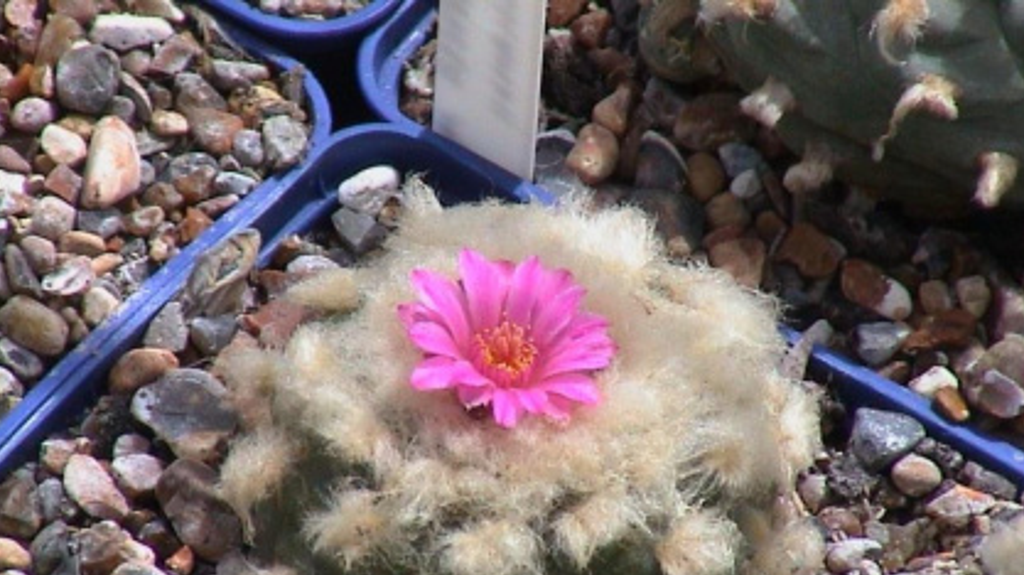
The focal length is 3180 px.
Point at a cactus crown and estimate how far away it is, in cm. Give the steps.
Pixel: (529, 495)
Opposite edges: (234, 500), (809, 455)
Size in pixels = sqrt((809 - 234)^2 + (500 - 455)^2) = 577 px
Physical size: about 7.0 cm
Distance = focal length * physical size / size in pixels = 3180 * 7.0 / 577 = 38.6 cm
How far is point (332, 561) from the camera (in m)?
0.385
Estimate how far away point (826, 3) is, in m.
0.428
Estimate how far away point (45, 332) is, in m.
0.437
